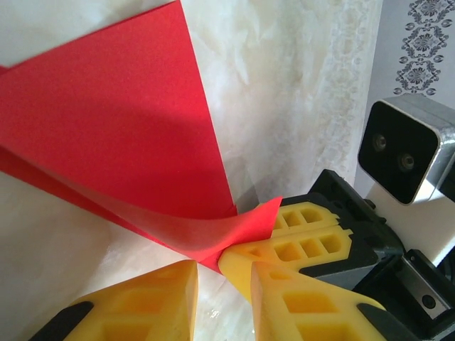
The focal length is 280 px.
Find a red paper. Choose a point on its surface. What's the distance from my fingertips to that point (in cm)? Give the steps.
Where the fingertips would meet: pixel (225, 274), depth: about 9.4 cm
Red paper: pixel (121, 135), depth: about 8.9 cm
Forward = object depth - fingertip depth = 8.9 - 9.4 = -0.5 cm
Right of the fingertips: about -3.3 cm
Down from the fingertips: about -4.6 cm
Straight-line distance = sqrt(forward^2 + right^2 + down^2) = sqrt((-0.5)^2 + (-3.3)^2 + (-4.6)^2) = 5.7 cm
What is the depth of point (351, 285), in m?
0.122
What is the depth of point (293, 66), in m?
0.195
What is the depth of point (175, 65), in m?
0.102
